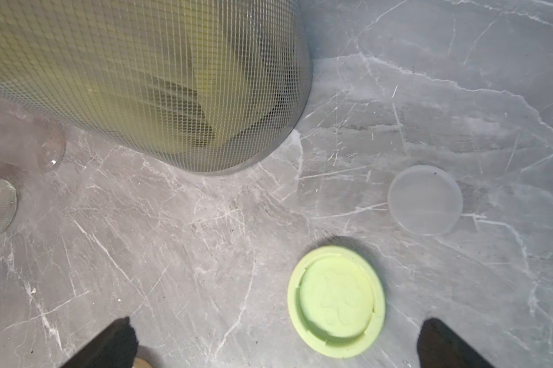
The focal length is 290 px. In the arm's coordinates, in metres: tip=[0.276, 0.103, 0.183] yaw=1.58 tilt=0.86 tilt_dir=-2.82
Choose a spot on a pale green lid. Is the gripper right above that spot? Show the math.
Pale green lid: at (336, 303)
Going straight down, the gripper lands at: (343, 301)
Offset right in the picture ≈ -0.007 m
Offset up in the picture ≈ -0.001 m
Picture right, in the arm's axes = (cos(yaw), sin(yaw)) = (cos(1.58), sin(1.58)) = (-0.009, 1.000)
Picture up, in the arm's axes = (-sin(yaw), cos(yaw)) = (-1.000, -0.009)
Move = offset right × picture right + offset up × picture up = -0.007 × (-0.009, 1.000) + (-0.001) × (-1.000, -0.009) = (0.001, -0.007) m
Target = tip + move = (0.276, 0.103) + (0.001, -0.007) = (0.277, 0.096) m
Distance to move = √(0.001² + (-0.007)²) = 0.007 m
Lined up (within 0.02 m)? 0.007 < 0.02, so yes
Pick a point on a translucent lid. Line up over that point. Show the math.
Translucent lid: at (425, 199)
Going straight down, the gripper lands at: (343, 301)
Offset right in the picture ≈ 0.072 m
Offset up in the picture ≈ 0.075 m
Picture right, in the arm's axes = (cos(yaw), sin(yaw)) = (cos(1.58), sin(1.58)) = (-0.009, 1.000)
Picture up, in the arm's axes = (-sin(yaw), cos(yaw)) = (-1.000, -0.009)
Move = offset right × picture right + offset up × picture up = 0.072 × (-0.009, 1.000) + 0.075 × (-1.000, -0.009) = (-0.076, 0.071) m
Target = tip + move = (0.276, 0.103) + (-0.076, 0.071) = (0.200, 0.174) m
Distance to move = √((-0.076)² + 0.071²) = 0.104 m
Lined up already (within 0.02 m)? 0.104 ≥ 0.02, so no
